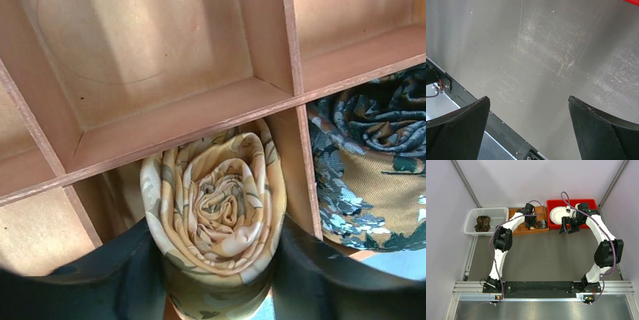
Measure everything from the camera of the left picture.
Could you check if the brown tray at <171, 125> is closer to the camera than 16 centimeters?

Yes.

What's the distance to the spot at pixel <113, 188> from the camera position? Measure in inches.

6 inches.

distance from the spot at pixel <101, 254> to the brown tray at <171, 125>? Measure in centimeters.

5 centimeters.

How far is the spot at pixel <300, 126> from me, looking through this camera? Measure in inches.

5 inches.

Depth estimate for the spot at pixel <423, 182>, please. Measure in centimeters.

10 centimeters.

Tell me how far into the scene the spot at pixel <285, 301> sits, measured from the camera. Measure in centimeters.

10 centimeters.

